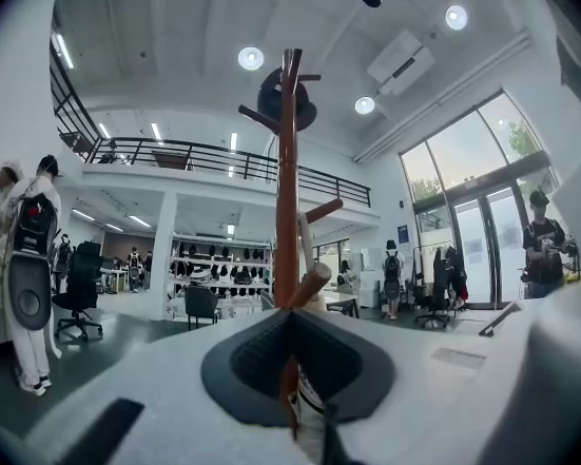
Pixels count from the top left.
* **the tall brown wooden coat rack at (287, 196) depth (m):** 0.2
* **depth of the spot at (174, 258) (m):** 2.5
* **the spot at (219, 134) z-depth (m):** 4.0
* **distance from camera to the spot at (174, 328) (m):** 1.9
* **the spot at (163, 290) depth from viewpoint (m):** 2.2
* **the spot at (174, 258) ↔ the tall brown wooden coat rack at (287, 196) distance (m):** 3.2
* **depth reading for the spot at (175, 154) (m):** 2.8
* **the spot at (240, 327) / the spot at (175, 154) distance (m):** 4.1
